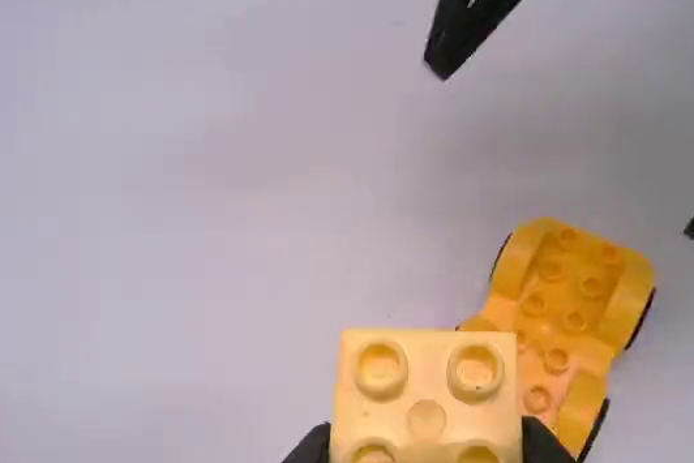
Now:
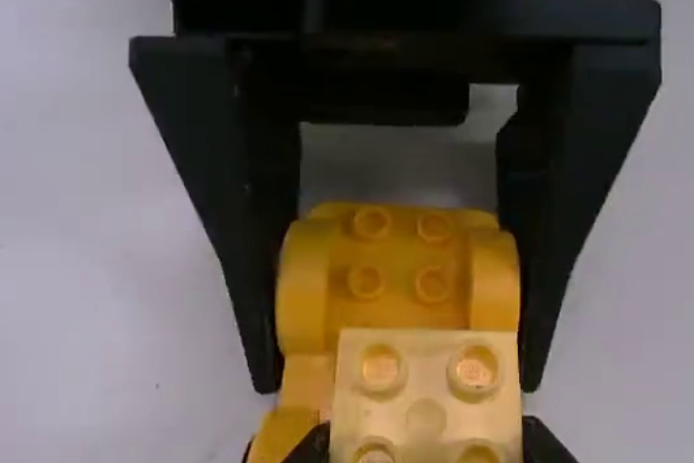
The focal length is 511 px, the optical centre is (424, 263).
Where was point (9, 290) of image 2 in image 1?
[297, 272]
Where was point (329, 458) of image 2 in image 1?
on the gripper
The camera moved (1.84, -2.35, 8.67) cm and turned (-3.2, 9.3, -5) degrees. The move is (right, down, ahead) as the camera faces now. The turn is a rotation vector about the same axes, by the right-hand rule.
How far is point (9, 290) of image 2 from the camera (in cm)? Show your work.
Match in image 1: (297, 272)
Lens distortion: small
Without the rotation = (297, 272) rotated by (3.2, -9.3, 5) degrees = (205, 228)
Shift in x = 205 − 9 = 196 px
Pixels from centre = 205 − 424 = -219 px
Depth = (focal length × move right − pixels from centre × move ahead) / shift = (511 × 1.84 − (-219) × 8.67) / 196 = (940.24 − (-1898.73)) / 196 = 2838.97 / 196 = 14.5 cm
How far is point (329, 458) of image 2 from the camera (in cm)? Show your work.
Match in image 1: it moves with the camera, so can't triangulate
Depth ≈ 8.2 cm
